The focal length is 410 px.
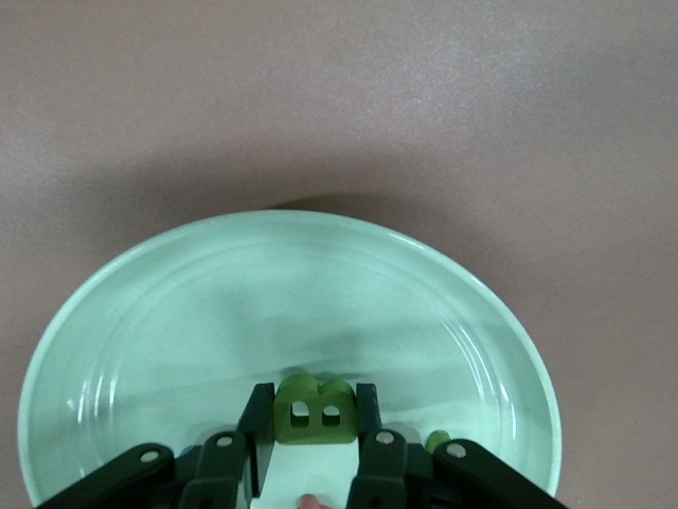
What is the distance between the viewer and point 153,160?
0.146 m

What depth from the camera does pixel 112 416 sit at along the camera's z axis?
0.169m

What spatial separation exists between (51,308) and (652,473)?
0.265 meters

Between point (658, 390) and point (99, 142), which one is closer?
point (99, 142)

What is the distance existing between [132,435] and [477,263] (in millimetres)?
160

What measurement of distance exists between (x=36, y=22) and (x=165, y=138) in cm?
5.3

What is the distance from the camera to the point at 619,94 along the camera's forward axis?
139 millimetres

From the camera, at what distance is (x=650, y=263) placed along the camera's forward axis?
154 millimetres

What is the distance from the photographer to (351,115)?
0.142 m

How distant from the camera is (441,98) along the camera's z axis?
14.0cm

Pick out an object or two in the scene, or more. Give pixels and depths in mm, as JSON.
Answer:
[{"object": "green letter", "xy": [313, 413], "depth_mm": 148}]

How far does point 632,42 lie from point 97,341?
215mm

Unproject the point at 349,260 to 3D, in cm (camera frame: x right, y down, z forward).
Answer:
(0.3, 0.1, 14.9)

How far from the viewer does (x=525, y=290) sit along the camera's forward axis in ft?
0.519

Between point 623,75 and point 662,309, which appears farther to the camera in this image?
point 662,309

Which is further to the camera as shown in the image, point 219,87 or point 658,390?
point 658,390

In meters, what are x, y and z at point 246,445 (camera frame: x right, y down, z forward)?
(-0.027, 0.055, 0.117)

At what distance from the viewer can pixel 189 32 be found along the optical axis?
13.5 cm
